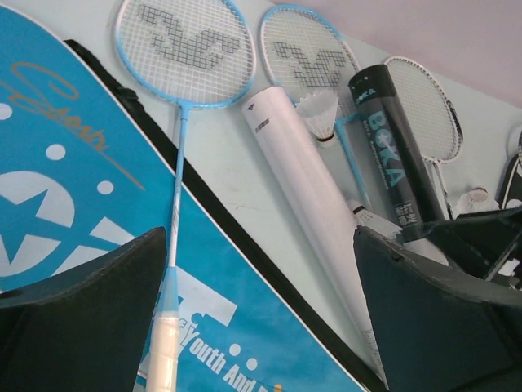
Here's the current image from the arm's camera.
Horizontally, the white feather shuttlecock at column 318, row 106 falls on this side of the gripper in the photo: right
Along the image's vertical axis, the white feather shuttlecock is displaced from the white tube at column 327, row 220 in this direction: up.
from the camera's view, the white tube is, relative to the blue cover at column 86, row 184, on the right.
